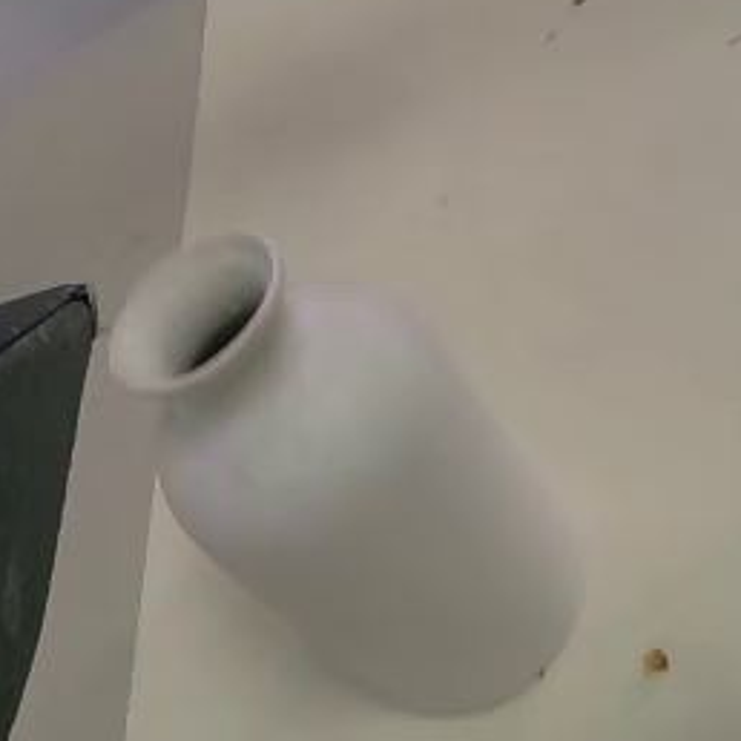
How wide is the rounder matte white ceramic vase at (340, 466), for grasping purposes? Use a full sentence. In reality, the rounder matte white ceramic vase at (340, 466) is 7.7 centimetres wide.
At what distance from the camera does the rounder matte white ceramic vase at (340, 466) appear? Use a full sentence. Relative to the camera, the rounder matte white ceramic vase at (340, 466) sits at a depth of 27.4 centimetres.
